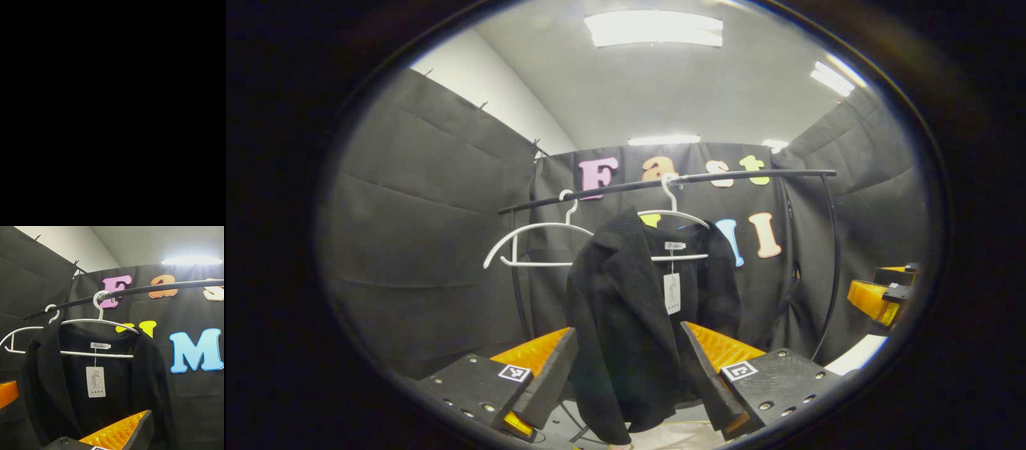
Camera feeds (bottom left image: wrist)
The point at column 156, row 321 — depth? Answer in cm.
113 centimetres.

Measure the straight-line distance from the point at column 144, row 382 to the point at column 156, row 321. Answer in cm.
80 centimetres.

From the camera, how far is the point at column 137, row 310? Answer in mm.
1226 millimetres.

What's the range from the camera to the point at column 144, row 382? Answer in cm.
41 centimetres.

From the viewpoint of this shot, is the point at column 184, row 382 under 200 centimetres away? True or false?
True.

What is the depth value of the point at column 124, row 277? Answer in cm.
139 centimetres.

